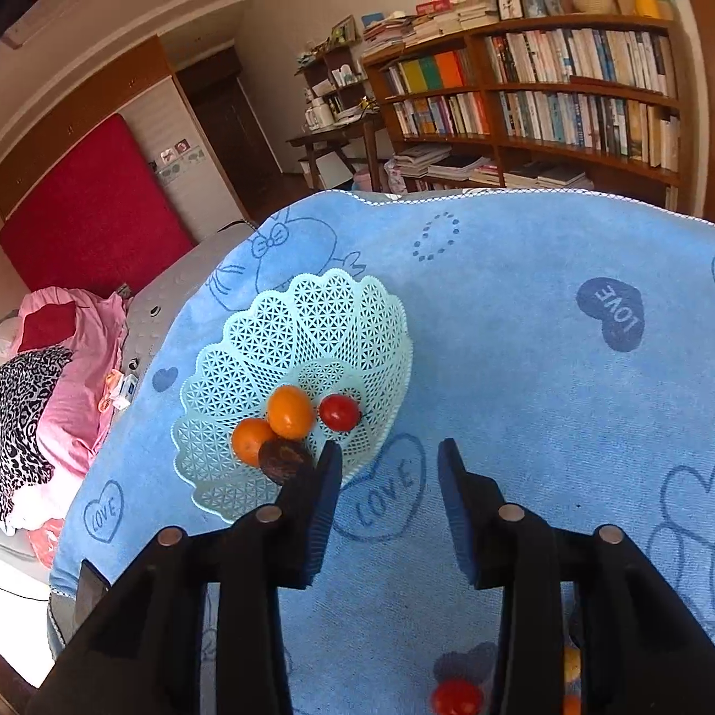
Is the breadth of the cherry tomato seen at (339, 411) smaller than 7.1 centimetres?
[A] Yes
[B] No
[A] Yes
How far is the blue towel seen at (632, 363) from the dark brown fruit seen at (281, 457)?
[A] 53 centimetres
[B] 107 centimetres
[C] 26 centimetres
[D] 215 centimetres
[C] 26 centimetres
